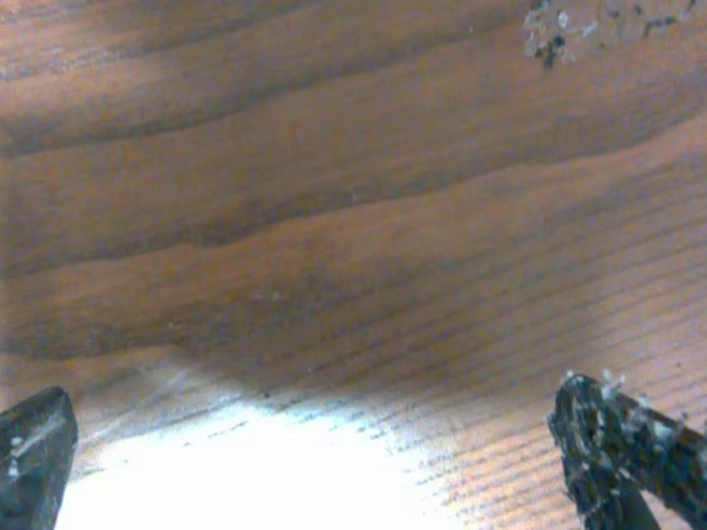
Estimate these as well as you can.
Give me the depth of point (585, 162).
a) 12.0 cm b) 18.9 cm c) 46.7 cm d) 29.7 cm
a)
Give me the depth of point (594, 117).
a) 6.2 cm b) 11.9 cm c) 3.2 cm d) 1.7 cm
b)
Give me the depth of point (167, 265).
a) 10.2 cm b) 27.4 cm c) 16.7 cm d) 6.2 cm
a)
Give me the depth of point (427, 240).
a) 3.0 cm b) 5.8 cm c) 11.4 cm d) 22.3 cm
c)
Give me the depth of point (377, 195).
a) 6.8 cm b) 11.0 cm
b)
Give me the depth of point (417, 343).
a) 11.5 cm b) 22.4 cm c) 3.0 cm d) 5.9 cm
a)
